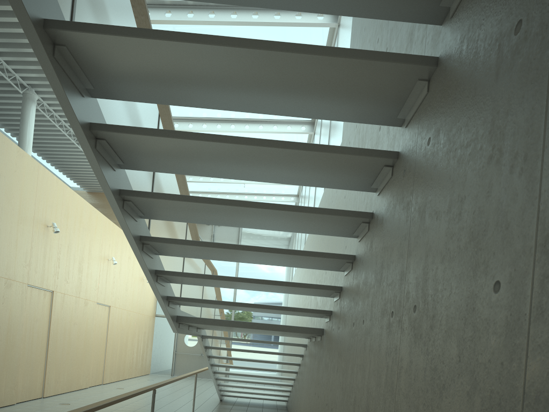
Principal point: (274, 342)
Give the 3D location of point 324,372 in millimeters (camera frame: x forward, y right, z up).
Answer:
(4313, 475, -285)

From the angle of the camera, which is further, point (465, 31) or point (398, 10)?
point (398, 10)

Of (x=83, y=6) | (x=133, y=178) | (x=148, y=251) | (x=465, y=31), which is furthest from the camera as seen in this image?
(x=148, y=251)

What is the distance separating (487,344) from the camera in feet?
3.79

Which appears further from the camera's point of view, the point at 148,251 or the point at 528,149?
the point at 148,251

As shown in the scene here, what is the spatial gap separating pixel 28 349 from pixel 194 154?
687cm

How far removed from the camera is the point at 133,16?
274cm

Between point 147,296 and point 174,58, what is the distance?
13.8 metres

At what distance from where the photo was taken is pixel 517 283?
3.41 feet

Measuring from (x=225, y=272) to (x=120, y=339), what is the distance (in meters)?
5.15

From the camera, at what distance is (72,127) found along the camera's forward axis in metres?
2.13

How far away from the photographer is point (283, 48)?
1743 mm

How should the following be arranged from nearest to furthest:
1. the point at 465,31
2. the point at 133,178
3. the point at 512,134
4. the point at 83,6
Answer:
1. the point at 512,134
2. the point at 465,31
3. the point at 83,6
4. the point at 133,178

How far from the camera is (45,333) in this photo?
854 centimetres

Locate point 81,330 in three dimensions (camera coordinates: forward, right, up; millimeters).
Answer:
(10084, -4267, 271)

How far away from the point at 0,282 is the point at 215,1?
655 cm

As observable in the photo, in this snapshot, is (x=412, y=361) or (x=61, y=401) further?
(x=61, y=401)

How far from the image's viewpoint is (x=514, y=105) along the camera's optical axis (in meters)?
1.12

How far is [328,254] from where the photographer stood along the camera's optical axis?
10.5 feet

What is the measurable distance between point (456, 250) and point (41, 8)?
1.75 m

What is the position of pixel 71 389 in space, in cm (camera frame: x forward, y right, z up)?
(980, -438, -102)

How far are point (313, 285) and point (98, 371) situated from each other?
29.9 ft

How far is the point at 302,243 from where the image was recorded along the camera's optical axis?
34.8 feet
